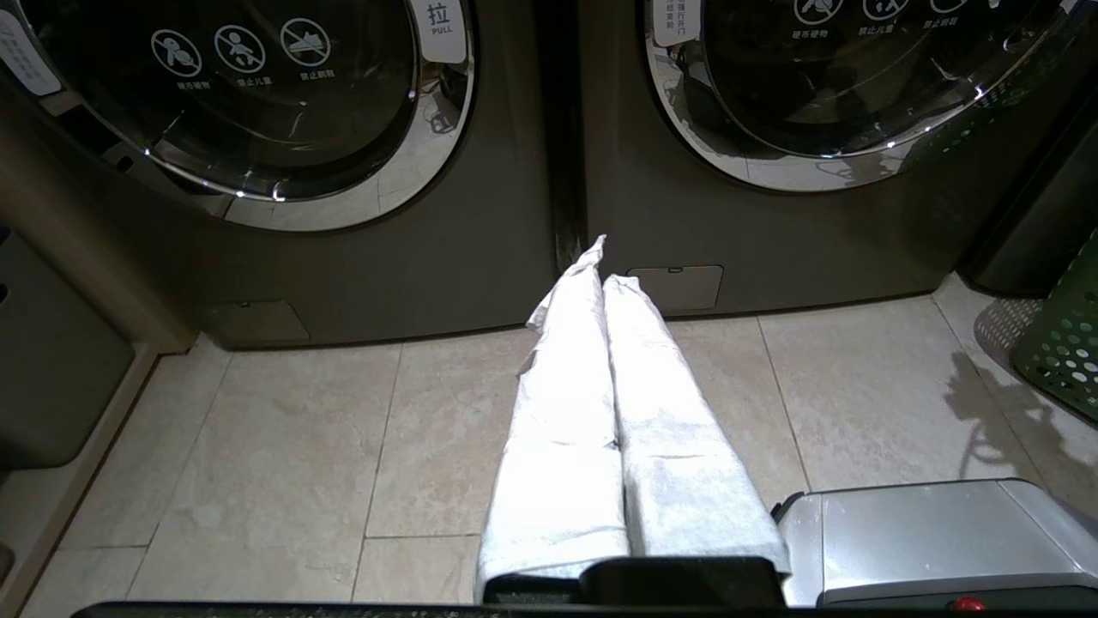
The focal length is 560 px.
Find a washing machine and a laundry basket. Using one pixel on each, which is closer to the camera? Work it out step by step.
Washing machine: at (813, 130), depth ≈ 75.3 cm
Laundry basket: at (1053, 357), depth ≈ 86.7 cm
Comparison: 75.3 < 86.7
Answer: washing machine
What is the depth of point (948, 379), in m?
0.944
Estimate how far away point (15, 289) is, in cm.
82.0
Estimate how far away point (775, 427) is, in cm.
91.3
